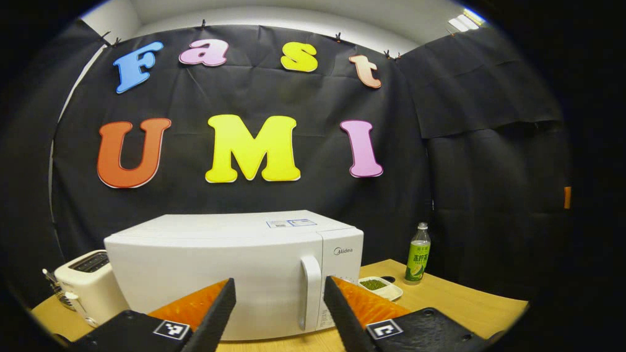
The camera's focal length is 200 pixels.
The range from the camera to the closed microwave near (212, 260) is 0.196 metres.
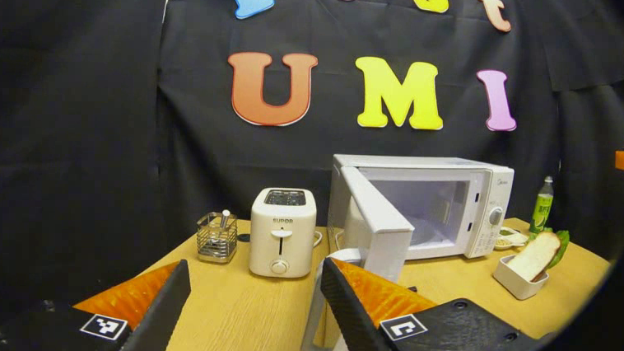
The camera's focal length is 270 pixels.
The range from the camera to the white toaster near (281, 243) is 0.438 metres.
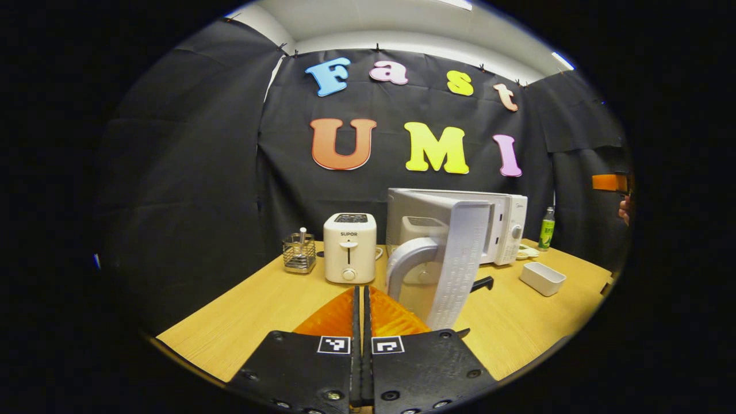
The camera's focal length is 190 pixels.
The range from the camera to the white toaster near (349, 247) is 0.360 metres.
